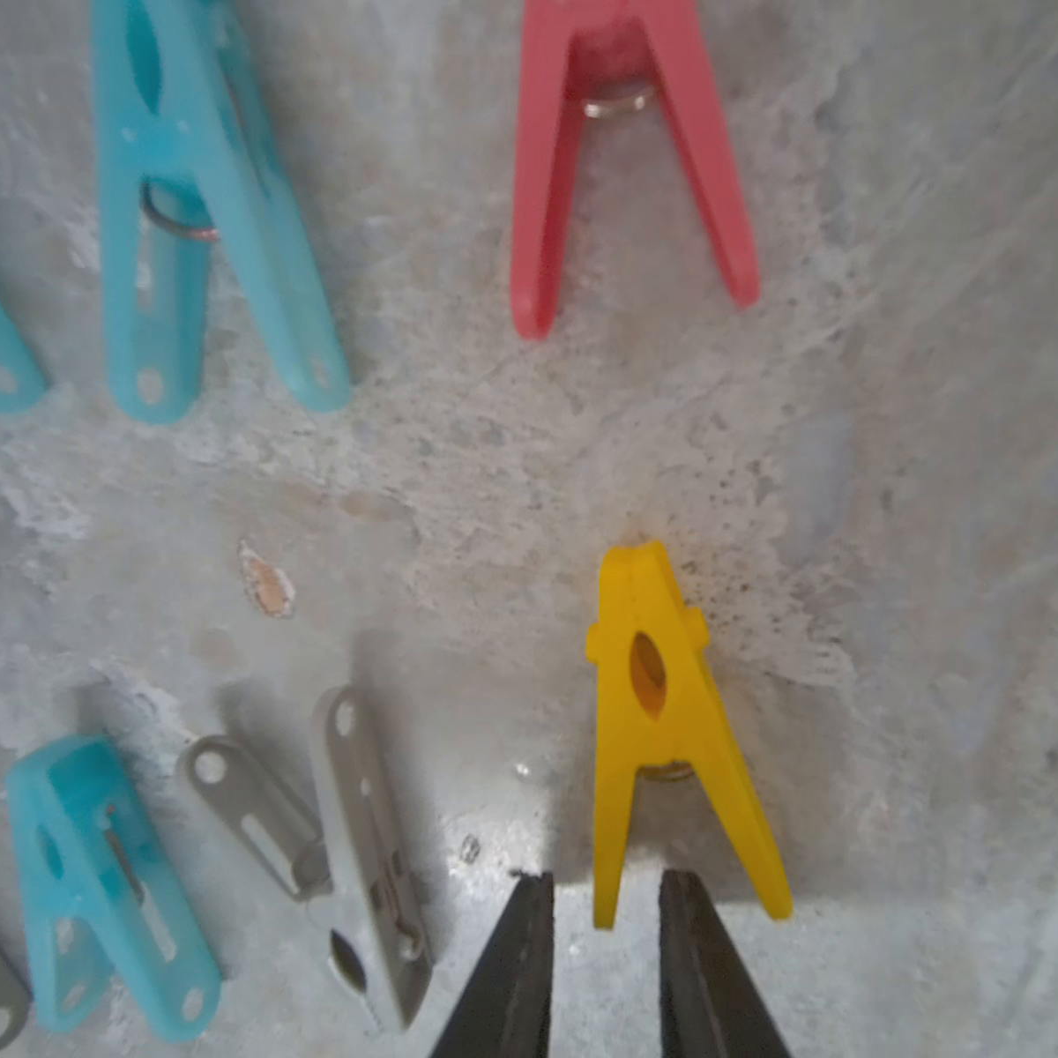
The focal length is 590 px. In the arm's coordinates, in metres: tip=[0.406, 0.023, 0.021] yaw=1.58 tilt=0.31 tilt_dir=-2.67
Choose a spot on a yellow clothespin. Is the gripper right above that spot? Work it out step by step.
Yellow clothespin: pixel (653, 731)
Going straight down, the gripper lands at: (611, 895)
Error right in the picture: about 0.006 m
Error up in the picture: about 0.030 m
Picture right, in the arm's axes = (cos(yaw), sin(yaw)) = (cos(1.58), sin(1.58)) = (-0.009, 1.000)
Picture up, in the arm's axes = (-sin(yaw), cos(yaw)) = (-1.000, -0.009)
Move = error right * picture right + error up * picture up = 0.006 * (-0.009, 1.000) + 0.030 * (-1.000, -0.009) = (-0.030, 0.006) m
Target = tip + move = (0.406, 0.023) + (-0.030, 0.006) = (0.376, 0.029) m
Distance to move = sqrt((-0.030)^2 + 0.006^2) = 0.031 m
Lined up (within 0.02 m)? 0.031 >= 0.02, so no
